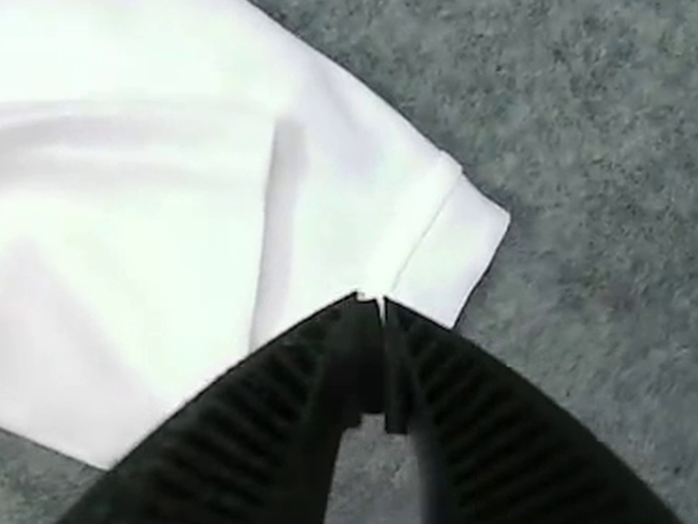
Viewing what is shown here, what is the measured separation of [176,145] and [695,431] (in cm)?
17.7

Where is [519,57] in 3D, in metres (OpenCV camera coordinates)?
(0.046, -0.056, 0.226)

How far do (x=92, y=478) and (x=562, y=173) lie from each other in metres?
0.153

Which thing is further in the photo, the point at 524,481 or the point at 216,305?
the point at 216,305

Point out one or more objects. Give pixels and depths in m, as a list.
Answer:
- white shirt (131, 143): 0.220 m

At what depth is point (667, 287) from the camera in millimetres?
247

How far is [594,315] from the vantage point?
0.247 metres

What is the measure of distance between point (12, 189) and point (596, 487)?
0.174 m

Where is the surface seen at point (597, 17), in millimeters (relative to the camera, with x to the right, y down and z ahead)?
(68, -67, 225)

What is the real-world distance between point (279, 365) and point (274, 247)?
11.7 cm

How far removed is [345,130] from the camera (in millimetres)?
225

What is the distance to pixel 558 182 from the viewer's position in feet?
0.773

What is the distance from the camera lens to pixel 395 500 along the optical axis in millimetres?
255

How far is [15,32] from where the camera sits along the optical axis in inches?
8.29

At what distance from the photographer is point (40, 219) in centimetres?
22.3

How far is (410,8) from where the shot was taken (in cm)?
21.9

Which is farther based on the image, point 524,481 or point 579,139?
point 579,139
